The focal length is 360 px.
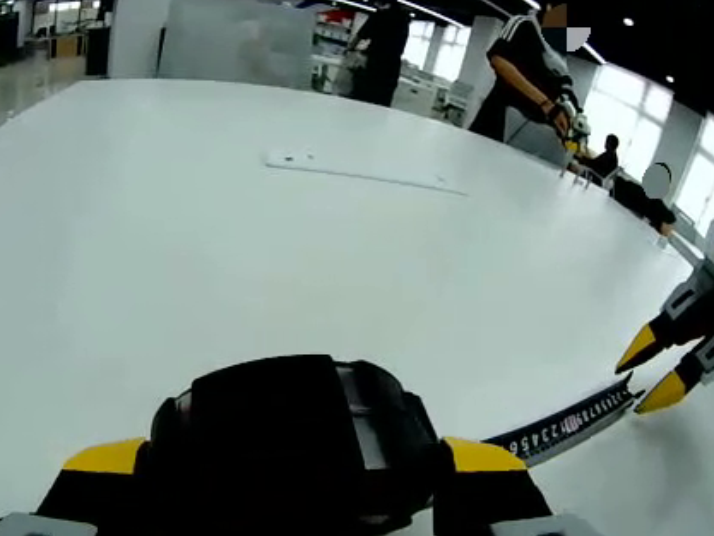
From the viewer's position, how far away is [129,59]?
3176mm

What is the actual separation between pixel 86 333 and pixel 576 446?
314 mm

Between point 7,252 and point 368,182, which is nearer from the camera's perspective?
point 7,252

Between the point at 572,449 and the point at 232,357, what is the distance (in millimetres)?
227

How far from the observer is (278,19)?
87.1 centimetres

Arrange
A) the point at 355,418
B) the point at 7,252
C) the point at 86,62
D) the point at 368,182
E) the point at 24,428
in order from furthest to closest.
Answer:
the point at 86,62 → the point at 368,182 → the point at 7,252 → the point at 24,428 → the point at 355,418

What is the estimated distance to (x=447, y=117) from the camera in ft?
15.908

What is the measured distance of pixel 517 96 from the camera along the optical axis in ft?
3.959

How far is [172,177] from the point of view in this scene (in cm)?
32.3

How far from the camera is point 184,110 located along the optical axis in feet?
1.759

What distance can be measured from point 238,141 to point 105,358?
1.236 feet

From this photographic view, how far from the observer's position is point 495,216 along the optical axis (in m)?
0.494

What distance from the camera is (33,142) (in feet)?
1.060

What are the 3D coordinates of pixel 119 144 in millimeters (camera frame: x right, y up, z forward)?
(-291, 159, 363)

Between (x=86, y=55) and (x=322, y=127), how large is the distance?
197.65 inches

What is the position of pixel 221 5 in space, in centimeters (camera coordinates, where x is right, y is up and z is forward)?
(-35.6, 76.0, 78.7)

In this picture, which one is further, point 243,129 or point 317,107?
point 317,107

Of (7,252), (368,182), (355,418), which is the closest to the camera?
(355,418)

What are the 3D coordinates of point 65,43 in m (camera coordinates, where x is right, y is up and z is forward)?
(-3.948, 3.295, 3.124)

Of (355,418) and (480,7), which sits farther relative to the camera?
(480,7)

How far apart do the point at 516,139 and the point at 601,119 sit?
506.6cm

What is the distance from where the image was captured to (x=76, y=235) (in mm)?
214

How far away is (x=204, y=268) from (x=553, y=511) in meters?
0.270
